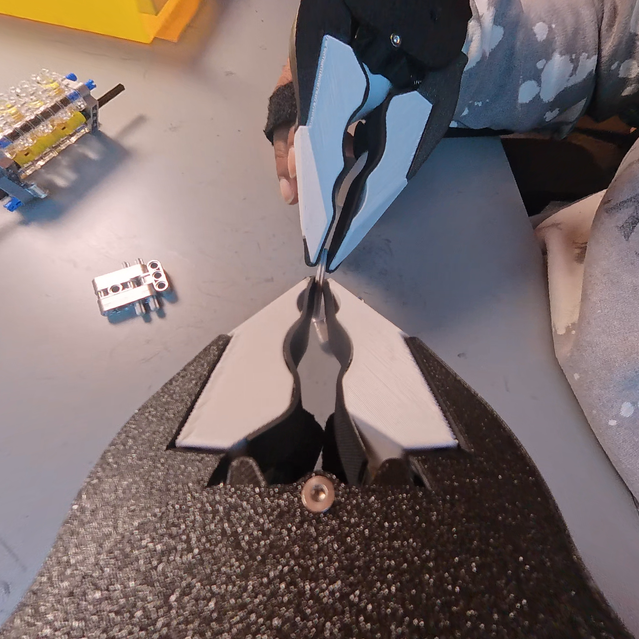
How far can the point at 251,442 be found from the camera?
66 millimetres

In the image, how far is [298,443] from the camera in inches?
6.25

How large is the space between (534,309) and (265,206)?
0.718ft

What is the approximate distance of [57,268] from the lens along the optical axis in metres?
0.181

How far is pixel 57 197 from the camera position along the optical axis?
0.659 ft

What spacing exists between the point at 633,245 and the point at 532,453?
0.137 metres

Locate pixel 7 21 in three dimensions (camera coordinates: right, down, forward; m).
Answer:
(-0.296, -0.282, 0.267)

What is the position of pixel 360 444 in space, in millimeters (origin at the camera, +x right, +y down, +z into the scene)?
(10, 30, 71)

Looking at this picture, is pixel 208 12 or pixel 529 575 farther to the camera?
pixel 208 12

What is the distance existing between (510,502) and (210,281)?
0.184 m

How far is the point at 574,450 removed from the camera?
17.5cm

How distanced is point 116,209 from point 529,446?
31.4 centimetres

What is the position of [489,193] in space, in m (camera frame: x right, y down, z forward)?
(0.155, -0.116, 0.258)

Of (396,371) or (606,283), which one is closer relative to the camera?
(396,371)

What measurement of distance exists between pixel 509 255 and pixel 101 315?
29.3cm

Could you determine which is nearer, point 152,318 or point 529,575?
point 529,575

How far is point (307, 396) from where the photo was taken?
170mm

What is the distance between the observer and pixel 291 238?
0.213m

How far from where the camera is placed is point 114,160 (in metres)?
0.221

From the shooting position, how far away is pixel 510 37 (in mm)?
213

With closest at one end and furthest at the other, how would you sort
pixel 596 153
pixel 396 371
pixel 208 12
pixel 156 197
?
pixel 396 371
pixel 156 197
pixel 208 12
pixel 596 153

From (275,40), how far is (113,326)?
35.6 centimetres

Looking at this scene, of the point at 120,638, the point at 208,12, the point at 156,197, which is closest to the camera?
the point at 120,638
